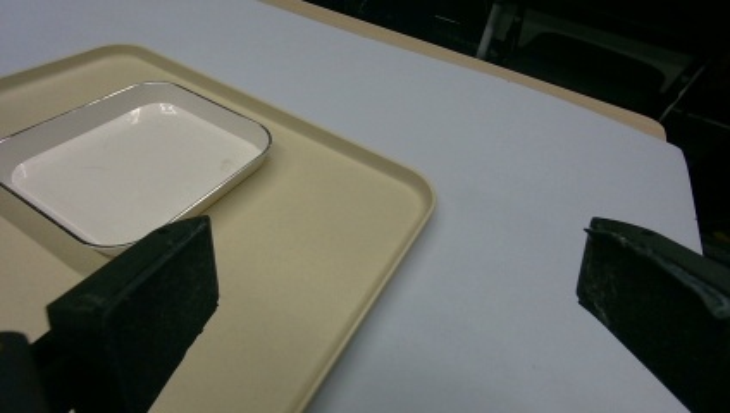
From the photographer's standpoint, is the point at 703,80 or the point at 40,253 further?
the point at 703,80

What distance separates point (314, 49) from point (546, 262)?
14.15 inches

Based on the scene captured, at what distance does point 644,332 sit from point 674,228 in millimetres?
315

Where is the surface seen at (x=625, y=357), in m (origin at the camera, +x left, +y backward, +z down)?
(-0.156, -0.222, 0.090)

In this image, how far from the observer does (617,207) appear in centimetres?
31.9

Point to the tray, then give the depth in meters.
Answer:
[334, 233], 0.260 meters

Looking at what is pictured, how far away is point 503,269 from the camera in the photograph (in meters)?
0.258

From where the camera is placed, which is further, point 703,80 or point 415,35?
point 415,35

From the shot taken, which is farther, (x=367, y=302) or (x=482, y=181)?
(x=482, y=181)

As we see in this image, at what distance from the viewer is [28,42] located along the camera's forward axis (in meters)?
0.391

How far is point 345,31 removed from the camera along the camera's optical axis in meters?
0.507

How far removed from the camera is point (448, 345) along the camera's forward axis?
21.5cm

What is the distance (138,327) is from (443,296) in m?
0.199

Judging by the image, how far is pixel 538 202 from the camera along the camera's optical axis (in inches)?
12.23

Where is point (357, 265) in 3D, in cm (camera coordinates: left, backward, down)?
(0.5, -24.3, 3.9)

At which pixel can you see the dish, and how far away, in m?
[128, 169], 0.279 m

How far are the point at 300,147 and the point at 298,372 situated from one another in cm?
18.8

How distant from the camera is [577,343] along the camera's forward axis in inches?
8.88

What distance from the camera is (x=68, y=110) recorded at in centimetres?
31.8
